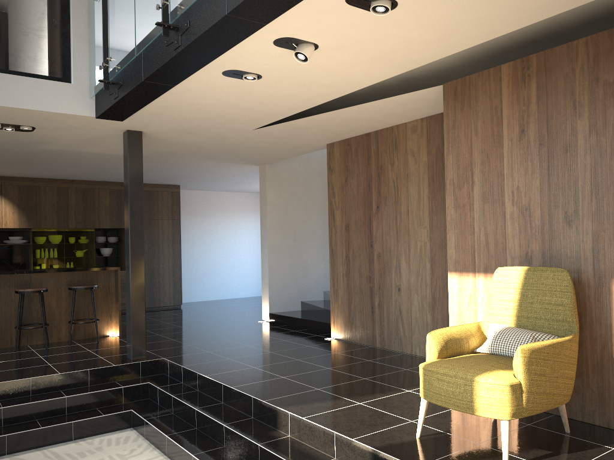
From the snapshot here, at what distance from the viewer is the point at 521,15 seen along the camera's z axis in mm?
3319

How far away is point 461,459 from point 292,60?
2.98 meters

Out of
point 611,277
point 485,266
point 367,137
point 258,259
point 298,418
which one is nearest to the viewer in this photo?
point 611,277

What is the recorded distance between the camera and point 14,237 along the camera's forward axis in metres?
10.2

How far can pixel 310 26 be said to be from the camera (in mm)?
3417

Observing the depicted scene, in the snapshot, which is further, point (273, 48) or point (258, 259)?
point (258, 259)

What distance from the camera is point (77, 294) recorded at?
7721 millimetres

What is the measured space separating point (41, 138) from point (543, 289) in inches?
233

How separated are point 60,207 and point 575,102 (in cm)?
934

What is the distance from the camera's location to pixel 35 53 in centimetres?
2224

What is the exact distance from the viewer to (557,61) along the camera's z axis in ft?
12.7

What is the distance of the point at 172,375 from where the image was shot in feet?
19.7

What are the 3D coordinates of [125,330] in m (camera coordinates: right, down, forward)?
(-2.89, 1.49, 8.44)

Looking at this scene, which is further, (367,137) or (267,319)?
(267,319)

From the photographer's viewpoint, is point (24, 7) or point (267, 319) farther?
point (24, 7)

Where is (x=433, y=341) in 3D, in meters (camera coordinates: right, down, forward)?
(0.86, 0.71, 3.61)

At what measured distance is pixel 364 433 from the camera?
3.61m

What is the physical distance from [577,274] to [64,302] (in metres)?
6.67

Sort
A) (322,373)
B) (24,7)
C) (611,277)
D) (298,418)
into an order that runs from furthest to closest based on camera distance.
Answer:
(24,7) → (322,373) → (298,418) → (611,277)

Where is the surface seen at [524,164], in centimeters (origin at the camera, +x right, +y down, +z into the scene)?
(167, -56, 408)

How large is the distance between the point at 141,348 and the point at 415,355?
3.20 metres

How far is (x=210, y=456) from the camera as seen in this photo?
420 centimetres

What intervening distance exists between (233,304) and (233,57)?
8.60m
